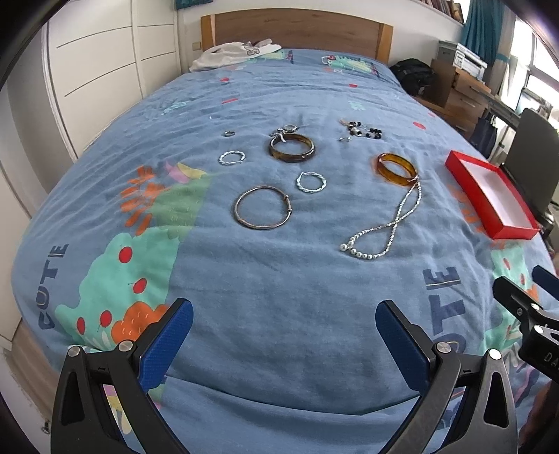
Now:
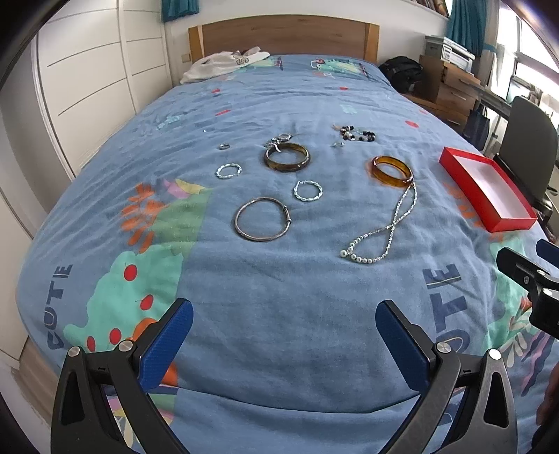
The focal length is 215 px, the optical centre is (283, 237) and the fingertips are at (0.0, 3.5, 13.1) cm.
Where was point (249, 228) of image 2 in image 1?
[249, 215]
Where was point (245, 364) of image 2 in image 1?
[236, 355]
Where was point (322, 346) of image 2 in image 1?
[316, 341]
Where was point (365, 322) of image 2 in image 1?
[363, 319]
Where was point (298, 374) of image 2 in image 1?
[290, 369]
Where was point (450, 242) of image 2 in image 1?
[452, 245]
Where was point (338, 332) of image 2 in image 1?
[334, 328]
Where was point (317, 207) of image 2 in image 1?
[319, 199]
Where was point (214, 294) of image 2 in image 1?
[209, 281]
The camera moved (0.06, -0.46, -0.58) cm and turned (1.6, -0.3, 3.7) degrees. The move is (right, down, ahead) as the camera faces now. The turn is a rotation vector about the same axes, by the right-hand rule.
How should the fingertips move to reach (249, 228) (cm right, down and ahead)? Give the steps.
Match in image 1: (249, 215)
Lens distortion: small
Without the rotation = (249, 215) rotated by (-1.6, 0.3, -3.7) degrees = (249, 223)
Disparity in y = 223 - 228 = -5 px, too small to triangulate
Depth by eye: about 24.7 cm
Right of the camera = (x - centre x) * depth / focal length = (249 - 283) * 24.7 / 215 = -3.9 cm
Down from the camera = (y - centre y) * depth / focal length = (228 - 237) * 24.7 / 215 = -1.0 cm
Offset = (right, down, depth) - fingertips = (-3.9, -1.0, 24.7) - (0.0, 3.5, 13.1) = (-3.9, -4.5, 11.6) cm
If I closed now, would that point be between the fingertips? no
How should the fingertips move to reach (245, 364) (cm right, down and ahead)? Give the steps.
Match in image 1: (236, 355)
Lens distortion: too large to triangulate
Depth by eye: about 16.0 cm
Right of the camera: about -3.2 cm
Down from the camera: about 10.9 cm
Offset = (right, down, depth) - fingertips = (-3.2, 10.9, 16.0) - (0.0, 3.5, 13.1) = (-3.2, 7.4, 2.9) cm
If I closed now, would that point be between the fingertips? no
